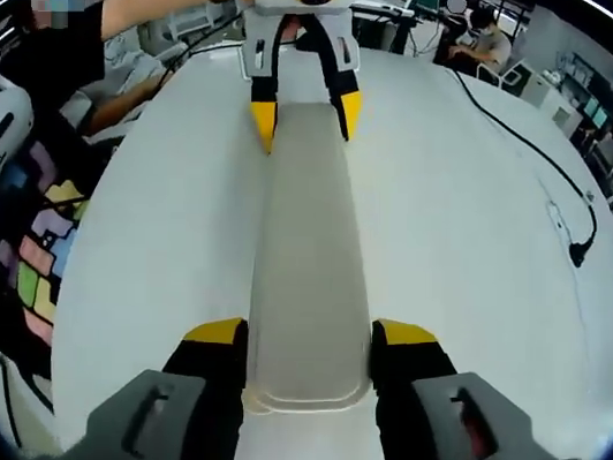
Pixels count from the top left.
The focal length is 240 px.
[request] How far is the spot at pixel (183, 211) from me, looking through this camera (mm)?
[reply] 180
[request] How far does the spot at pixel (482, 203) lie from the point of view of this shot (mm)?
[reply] 210
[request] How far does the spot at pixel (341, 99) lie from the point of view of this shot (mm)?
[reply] 193
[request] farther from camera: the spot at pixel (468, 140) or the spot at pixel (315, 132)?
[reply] spot at pixel (468, 140)
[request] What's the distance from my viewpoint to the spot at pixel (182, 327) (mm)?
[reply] 136
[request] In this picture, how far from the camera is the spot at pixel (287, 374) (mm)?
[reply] 85
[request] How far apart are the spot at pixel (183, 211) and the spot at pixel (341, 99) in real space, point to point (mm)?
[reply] 166
